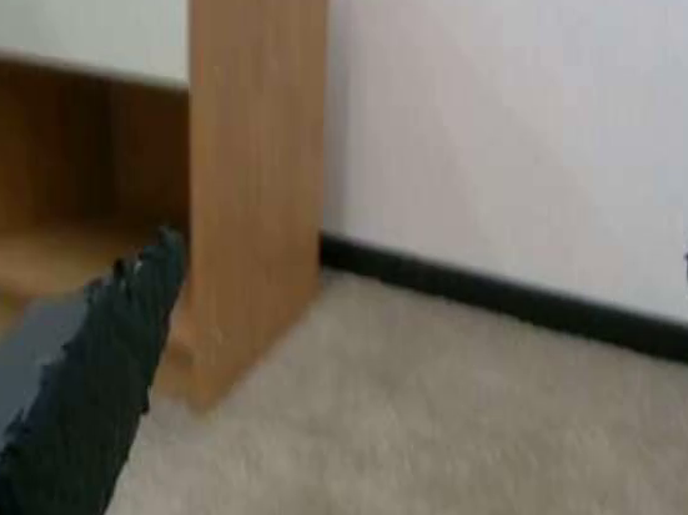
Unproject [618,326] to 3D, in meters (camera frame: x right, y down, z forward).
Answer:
(0.410, 0.077, 0.881)

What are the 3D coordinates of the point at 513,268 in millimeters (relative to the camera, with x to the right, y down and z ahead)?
(265, 13, 933)

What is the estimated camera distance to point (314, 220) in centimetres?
92.4

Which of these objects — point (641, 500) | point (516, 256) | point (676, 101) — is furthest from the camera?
point (516, 256)

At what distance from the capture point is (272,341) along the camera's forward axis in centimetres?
84.9

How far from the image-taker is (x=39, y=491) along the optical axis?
0.08 metres

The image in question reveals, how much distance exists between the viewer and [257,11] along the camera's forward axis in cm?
69.5

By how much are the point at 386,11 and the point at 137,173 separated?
0.48 metres

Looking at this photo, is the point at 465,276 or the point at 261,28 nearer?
the point at 261,28

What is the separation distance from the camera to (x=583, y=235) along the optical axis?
879 mm

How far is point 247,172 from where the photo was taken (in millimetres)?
722

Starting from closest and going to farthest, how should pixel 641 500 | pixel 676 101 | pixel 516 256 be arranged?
1. pixel 641 500
2. pixel 676 101
3. pixel 516 256

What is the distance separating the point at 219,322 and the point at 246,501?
0.17 m

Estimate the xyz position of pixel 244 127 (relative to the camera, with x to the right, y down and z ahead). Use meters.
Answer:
(-0.112, -0.111, 0.699)

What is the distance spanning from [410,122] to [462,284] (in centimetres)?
21.1

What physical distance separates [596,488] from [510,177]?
15.09 inches

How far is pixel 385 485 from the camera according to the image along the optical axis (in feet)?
2.08

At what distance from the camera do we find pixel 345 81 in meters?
0.97

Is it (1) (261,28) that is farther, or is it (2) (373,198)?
(2) (373,198)

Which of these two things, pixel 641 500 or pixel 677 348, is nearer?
pixel 641 500

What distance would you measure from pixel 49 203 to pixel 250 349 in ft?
1.29

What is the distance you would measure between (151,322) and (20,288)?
0.77 metres

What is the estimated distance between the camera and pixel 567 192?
0.87m
